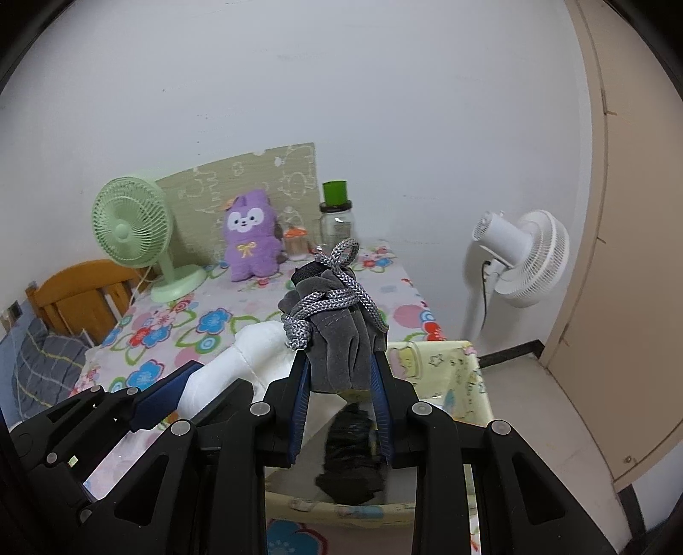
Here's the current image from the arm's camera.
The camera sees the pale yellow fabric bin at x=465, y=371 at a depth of 21 centimeters.
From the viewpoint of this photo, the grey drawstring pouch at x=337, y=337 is 11 centimeters away.
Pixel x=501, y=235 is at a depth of 56 centimeters.
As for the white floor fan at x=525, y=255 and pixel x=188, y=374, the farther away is the white floor fan at x=525, y=255.
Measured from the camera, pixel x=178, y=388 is 12 centimeters away.
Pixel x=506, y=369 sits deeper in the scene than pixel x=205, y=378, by 99 centimeters.
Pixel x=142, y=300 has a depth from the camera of 57 centimeters.
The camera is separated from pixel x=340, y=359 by 11 centimeters.
